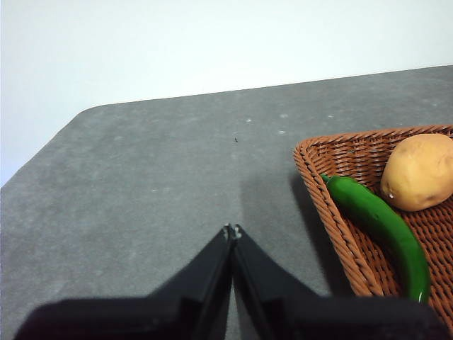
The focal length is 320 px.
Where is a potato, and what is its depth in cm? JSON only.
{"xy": [419, 172], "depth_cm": 28.0}
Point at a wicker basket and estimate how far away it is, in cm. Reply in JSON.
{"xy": [322, 205], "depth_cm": 26.3}
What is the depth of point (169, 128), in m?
0.59
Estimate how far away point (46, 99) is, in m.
0.74
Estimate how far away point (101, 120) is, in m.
0.68
